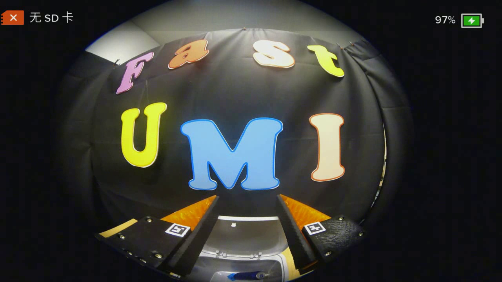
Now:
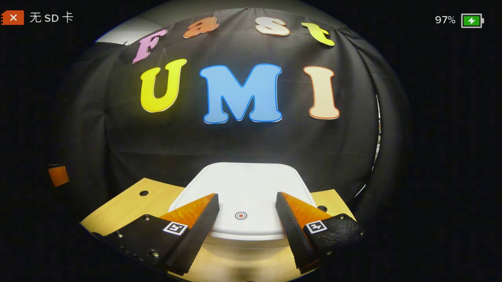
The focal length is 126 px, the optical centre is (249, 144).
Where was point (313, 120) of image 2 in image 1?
[314, 184]
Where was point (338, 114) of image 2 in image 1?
[343, 172]
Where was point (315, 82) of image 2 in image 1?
[321, 137]
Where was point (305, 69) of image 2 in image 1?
[311, 119]
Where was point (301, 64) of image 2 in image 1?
[306, 112]
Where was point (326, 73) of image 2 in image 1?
[335, 122]
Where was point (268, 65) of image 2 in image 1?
[267, 119]
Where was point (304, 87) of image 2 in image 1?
[308, 145]
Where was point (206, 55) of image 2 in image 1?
[190, 99]
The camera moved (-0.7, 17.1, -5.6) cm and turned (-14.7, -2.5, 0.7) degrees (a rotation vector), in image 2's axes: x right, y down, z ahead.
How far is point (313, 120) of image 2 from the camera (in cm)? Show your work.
In image 1: (314, 184)
Lens distortion: too large to triangulate
Depth ~ 47.4 cm
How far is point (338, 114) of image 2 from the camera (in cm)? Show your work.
In image 1: (343, 172)
Lens distortion: too large to triangulate
Depth ~ 45.6 cm
